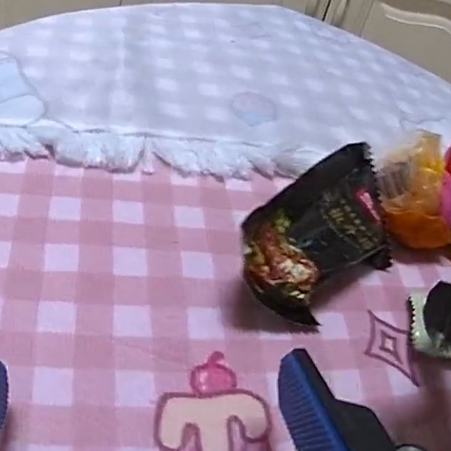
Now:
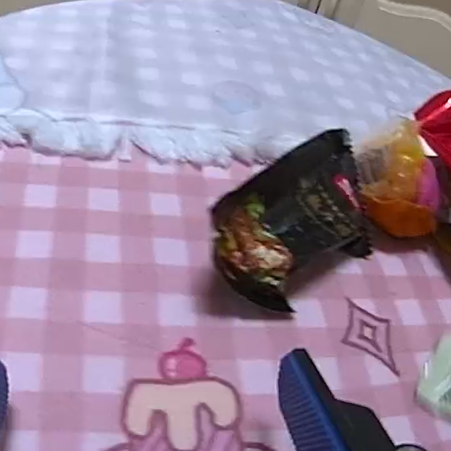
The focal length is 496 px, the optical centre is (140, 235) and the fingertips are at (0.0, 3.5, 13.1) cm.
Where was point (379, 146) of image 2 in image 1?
[402, 159]
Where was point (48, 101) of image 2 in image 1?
[68, 112]
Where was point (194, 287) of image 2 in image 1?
[221, 300]
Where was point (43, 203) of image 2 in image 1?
[68, 216]
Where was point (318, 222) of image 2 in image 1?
[341, 235]
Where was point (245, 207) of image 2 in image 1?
[273, 222]
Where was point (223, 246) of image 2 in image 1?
[252, 261]
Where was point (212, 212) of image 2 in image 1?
[242, 227]
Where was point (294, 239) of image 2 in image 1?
[318, 253]
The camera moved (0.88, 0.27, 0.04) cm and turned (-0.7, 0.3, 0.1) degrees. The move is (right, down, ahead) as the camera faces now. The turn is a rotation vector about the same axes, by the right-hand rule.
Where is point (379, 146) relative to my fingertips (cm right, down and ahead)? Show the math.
In image 1: (402, 159)
Lens distortion: too large to triangulate
Estimated depth ≈ 18.5 cm
Right of the camera ≈ 9.8 cm
Down from the camera ≈ -3.7 cm
Offset = (right, down, depth) - fingertips = (9.8, -3.7, 18.5) - (0.0, 3.5, 13.1) = (9.8, -7.2, 5.4) cm
Between the fingers? no
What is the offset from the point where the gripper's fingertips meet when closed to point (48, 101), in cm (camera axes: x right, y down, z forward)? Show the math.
In image 1: (68, 112)
Lens distortion: too large to triangulate
Estimated depth ≈ 22.6 cm
Right of the camera ≈ -4.4 cm
Down from the camera ≈ -6.3 cm
Offset = (right, down, depth) - fingertips = (-4.4, -6.3, 22.6) - (0.0, 3.5, 13.1) = (-4.4, -9.8, 9.5) cm
Between the fingers? no
